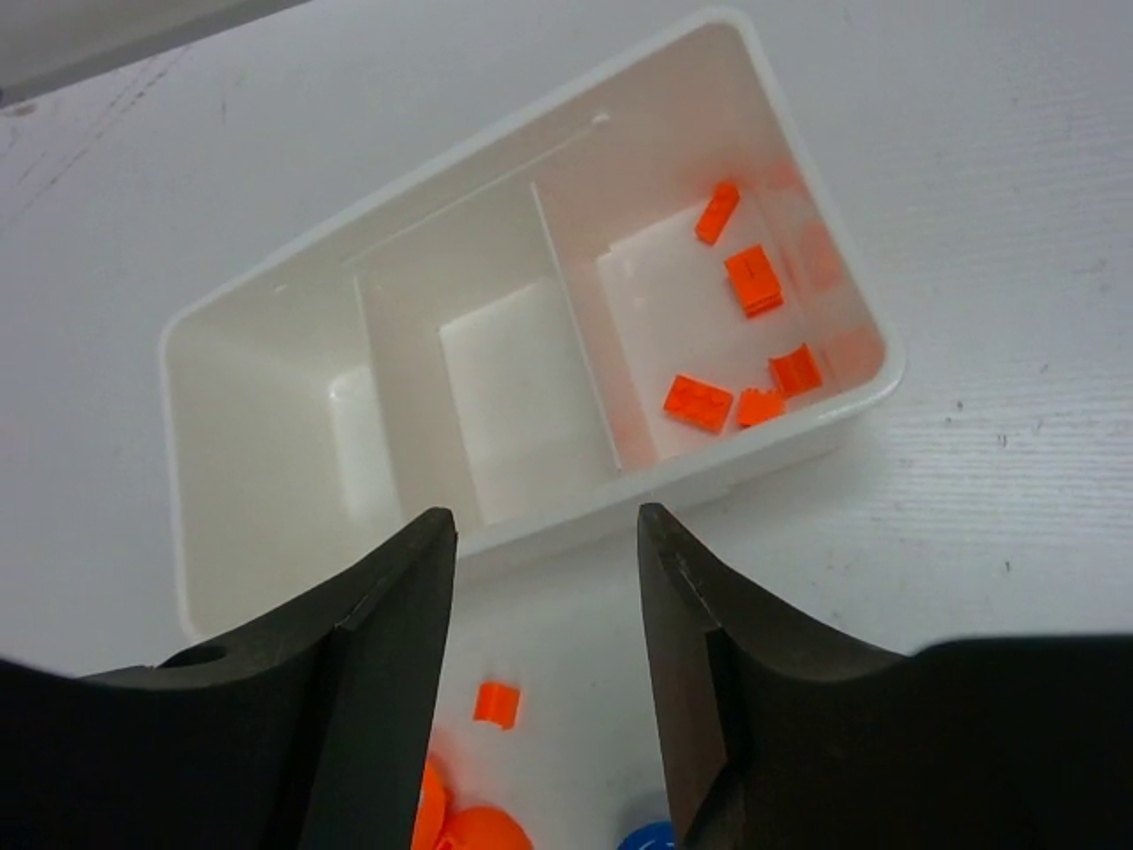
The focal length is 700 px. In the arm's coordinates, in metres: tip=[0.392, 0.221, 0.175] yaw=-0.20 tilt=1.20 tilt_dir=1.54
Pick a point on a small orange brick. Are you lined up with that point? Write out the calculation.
Small orange brick: pixel (698, 402)
Where the gripper would land if lowered straight down: (705, 574)
Error right in the image: about 0.005 m
Error up in the image: about 0.067 m
Image right, in the arm's axes = (cos(yaw), sin(yaw)) = (cos(-0.20), sin(-0.20)) = (0.980, -0.199)
Image up, in the arm's axes = (-sin(yaw), cos(yaw)) = (0.199, 0.980)
Move = error right * image right + error up * image up = 0.005 * (0.980, -0.199) + 0.067 * (0.199, 0.980) = (0.018, 0.065) m
Target = tip + move = (0.392, 0.221) + (0.018, 0.065) = (0.410, 0.286) m
Length of the move = sqrt(0.018^2 + 0.065^2) = 0.067 m
Lined up (within 0.02 m)? 0.067 >= 0.02, so no
